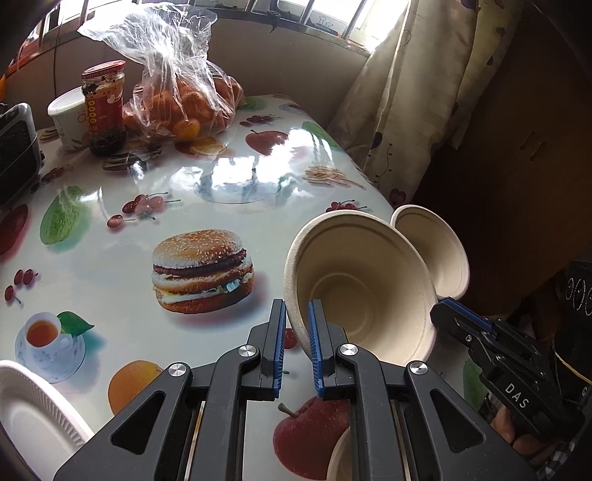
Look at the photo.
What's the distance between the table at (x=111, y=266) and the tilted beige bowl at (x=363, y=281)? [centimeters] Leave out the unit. 23.0
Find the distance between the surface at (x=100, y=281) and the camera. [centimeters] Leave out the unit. 14.6
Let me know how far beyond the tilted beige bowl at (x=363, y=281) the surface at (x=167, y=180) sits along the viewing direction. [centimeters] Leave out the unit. 3.9
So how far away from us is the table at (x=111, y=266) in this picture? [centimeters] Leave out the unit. 15.7
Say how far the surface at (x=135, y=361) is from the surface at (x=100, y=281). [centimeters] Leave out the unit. 7.9
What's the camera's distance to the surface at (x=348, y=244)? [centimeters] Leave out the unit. 17.9
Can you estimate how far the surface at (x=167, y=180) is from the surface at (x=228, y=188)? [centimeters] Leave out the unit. 7.7
